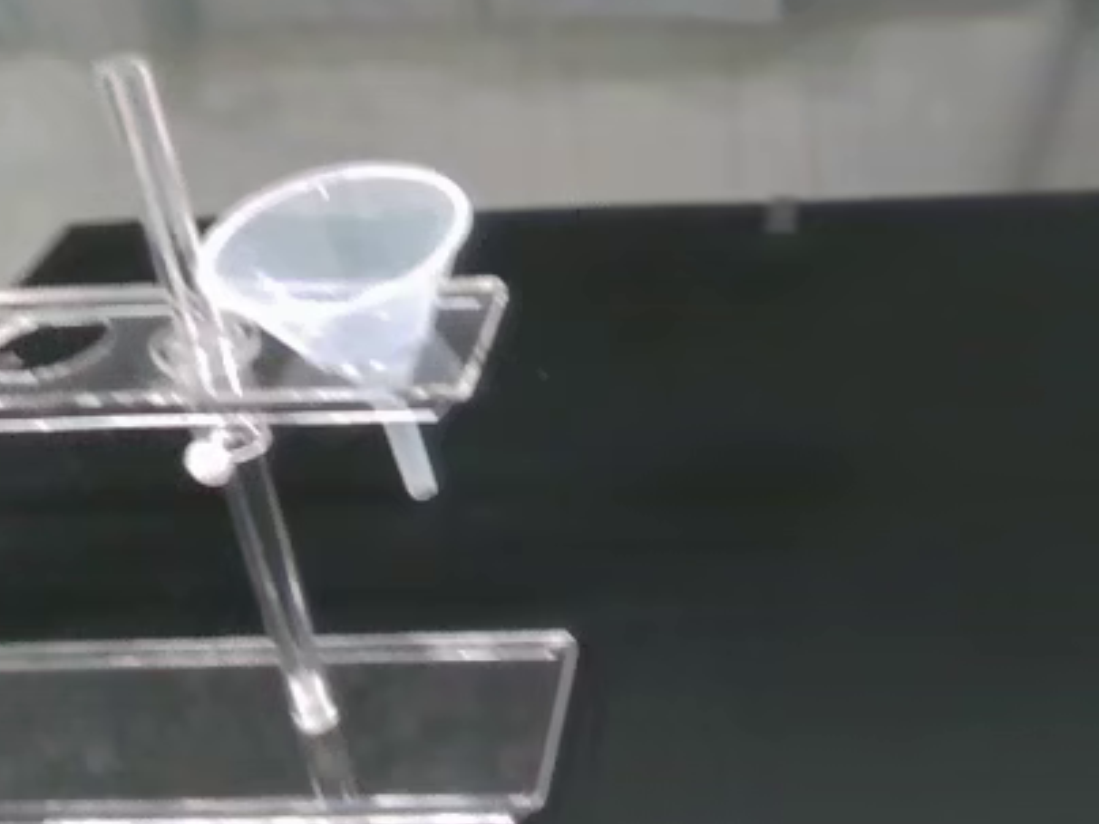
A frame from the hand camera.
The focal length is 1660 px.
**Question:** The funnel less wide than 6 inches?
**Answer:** Yes.

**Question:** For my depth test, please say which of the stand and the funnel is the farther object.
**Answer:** Looks like the stand.

